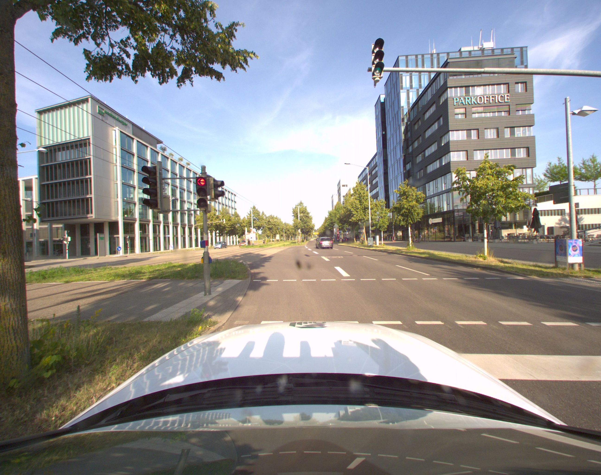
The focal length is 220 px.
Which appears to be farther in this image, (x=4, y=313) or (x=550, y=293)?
(x=550, y=293)

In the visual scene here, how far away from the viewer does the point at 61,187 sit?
43525 millimetres

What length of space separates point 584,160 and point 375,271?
5975cm

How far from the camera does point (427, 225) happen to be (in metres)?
42.9

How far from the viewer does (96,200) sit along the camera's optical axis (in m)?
40.2

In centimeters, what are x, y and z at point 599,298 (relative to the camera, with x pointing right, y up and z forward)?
(675, -141, 515)

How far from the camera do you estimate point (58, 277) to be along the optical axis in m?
9.87

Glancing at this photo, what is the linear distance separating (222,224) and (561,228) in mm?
65803

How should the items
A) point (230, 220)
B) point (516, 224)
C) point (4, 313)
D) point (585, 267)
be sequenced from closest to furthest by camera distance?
point (4, 313) < point (585, 267) < point (516, 224) < point (230, 220)

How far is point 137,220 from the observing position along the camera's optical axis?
48.1 m

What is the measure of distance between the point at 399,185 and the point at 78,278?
22.2 m

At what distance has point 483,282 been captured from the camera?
713 cm

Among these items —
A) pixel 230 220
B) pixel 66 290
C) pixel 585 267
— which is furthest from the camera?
pixel 230 220

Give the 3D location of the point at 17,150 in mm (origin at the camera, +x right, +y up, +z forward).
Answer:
(-2804, 820, 2192)

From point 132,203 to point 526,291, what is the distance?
5965 centimetres

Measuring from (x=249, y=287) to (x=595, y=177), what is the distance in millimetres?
64359

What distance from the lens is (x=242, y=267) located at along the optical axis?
10518 mm

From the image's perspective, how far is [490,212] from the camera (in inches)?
425

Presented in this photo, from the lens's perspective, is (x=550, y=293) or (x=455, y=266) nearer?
(x=550, y=293)

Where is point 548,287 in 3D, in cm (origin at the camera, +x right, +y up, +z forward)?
(681, -141, 629)

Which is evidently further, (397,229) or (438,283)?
(397,229)

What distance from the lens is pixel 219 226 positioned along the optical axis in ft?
199

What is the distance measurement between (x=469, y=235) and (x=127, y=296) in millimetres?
41697
